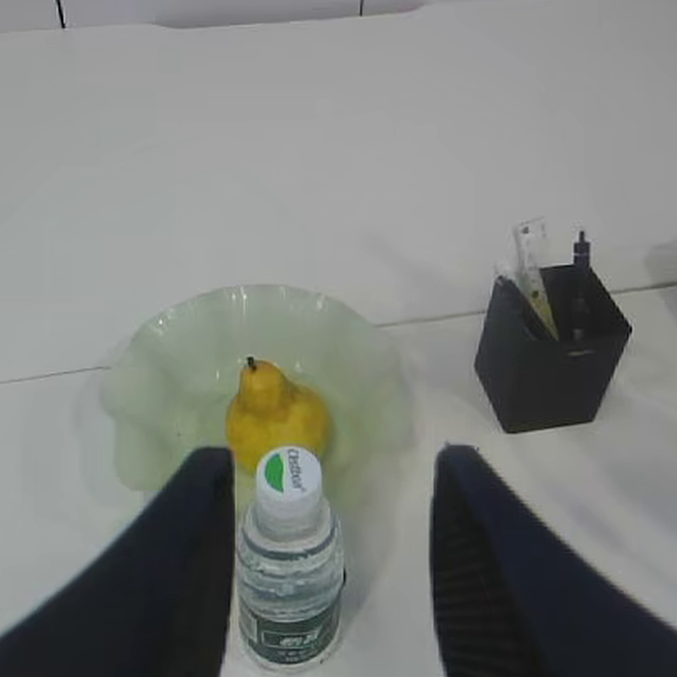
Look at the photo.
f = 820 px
Query: Tell me whether the hand should shift up or down, as the wrist camera sees it, to point at the bottle seen at [289, 546]. Answer in a sentence.
Result: Go down.
Query: Tell me the along-axis distance from the gripper's tips to the bottle seen at [289, 546]. [centimetres] Tell me briefly.
Result: 22.4cm forward.
Query: how much do we shift the wrist sideways to center the fingers on the pear seen at [274, 412]
[centimetres] Tell me briefly.
Result: Approximately 3.4cm left.
Query: Horizontal alignment with the bottle seen at [289, 546] requires moving which way, left or right? Tell me briefly.
Result: Confirmed: left.
